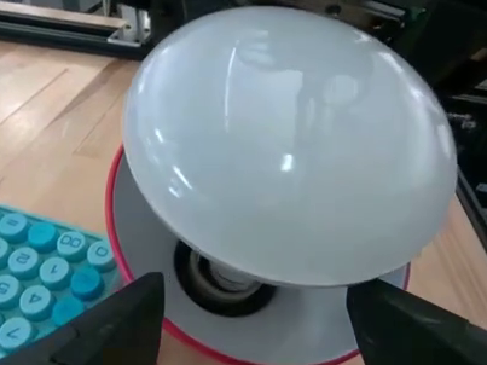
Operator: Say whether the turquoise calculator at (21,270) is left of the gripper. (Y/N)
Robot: Y
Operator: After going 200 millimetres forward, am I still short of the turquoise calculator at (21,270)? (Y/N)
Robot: N
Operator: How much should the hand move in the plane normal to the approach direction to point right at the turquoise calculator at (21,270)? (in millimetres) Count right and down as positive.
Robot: [-126, 48]
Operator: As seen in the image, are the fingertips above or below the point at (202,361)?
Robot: above
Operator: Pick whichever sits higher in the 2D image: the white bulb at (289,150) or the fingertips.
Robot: the white bulb at (289,150)
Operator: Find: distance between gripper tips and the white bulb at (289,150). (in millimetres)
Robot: 39
